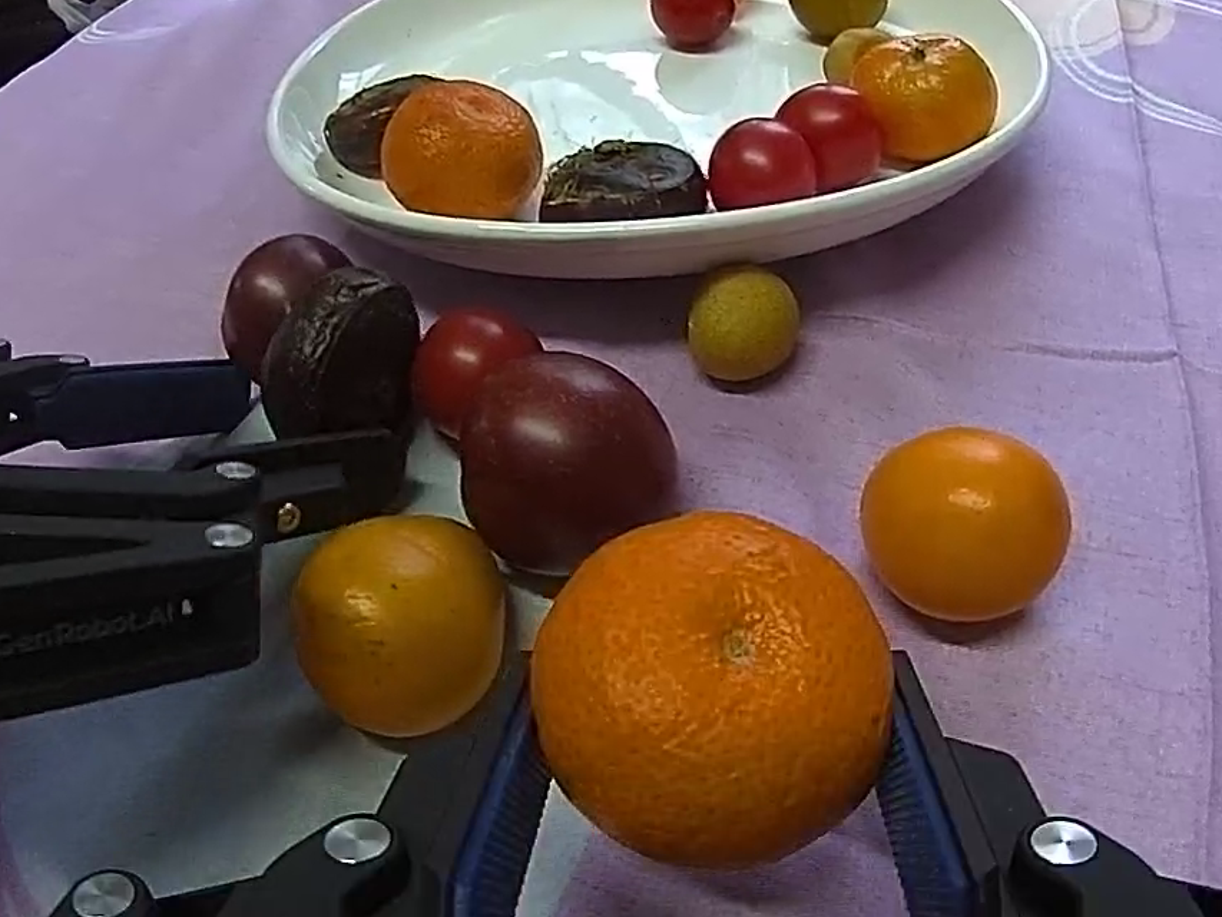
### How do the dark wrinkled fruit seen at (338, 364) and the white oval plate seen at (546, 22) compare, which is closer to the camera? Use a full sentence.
The nearer to the camera, of the dark wrinkled fruit seen at (338, 364) and the white oval plate seen at (546, 22), is the dark wrinkled fruit.

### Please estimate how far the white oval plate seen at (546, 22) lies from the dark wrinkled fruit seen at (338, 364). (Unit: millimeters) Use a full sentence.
The estimated distance from the dark wrinkled fruit seen at (338, 364) to the white oval plate seen at (546, 22) is 231 millimeters.

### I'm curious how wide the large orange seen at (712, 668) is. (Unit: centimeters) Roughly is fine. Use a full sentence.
The real width of the large orange seen at (712, 668) is roughly 4 centimeters.

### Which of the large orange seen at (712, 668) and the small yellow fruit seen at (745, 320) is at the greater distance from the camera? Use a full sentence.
Between the large orange seen at (712, 668) and the small yellow fruit seen at (745, 320), the greater distance from the camera belongs to the small yellow fruit.

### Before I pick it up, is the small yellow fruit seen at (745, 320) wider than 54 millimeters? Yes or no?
No

